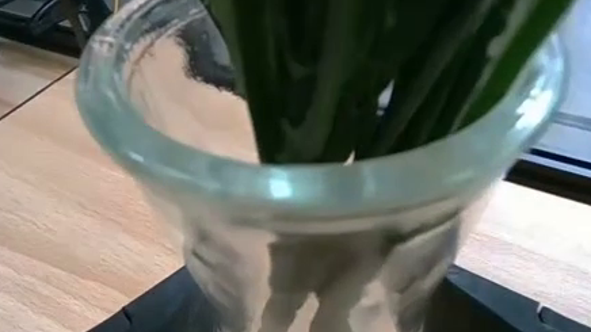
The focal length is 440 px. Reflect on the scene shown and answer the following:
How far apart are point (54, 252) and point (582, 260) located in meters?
0.246

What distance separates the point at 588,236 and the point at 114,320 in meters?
0.214

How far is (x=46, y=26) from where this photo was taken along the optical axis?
17.09 inches

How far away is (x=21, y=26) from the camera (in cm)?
44.4

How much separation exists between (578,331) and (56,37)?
48.1 centimetres

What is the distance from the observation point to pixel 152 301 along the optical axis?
75 millimetres

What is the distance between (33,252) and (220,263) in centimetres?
18.4

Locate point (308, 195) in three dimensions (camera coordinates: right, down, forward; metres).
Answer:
(0.002, 0.004, 0.059)

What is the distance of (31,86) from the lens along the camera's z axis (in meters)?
0.380

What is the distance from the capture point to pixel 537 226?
210 millimetres

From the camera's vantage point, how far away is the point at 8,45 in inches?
17.10

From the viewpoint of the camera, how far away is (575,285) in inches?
7.23

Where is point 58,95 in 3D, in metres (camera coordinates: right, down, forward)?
(-0.175, -0.052, 0.322)

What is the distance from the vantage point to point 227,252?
7.1 cm

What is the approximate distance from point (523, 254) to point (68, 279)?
21.0 centimetres

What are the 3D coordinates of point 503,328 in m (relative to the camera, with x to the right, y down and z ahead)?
(0.033, 0.026, 0.069)

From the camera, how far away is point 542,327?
0.068 metres
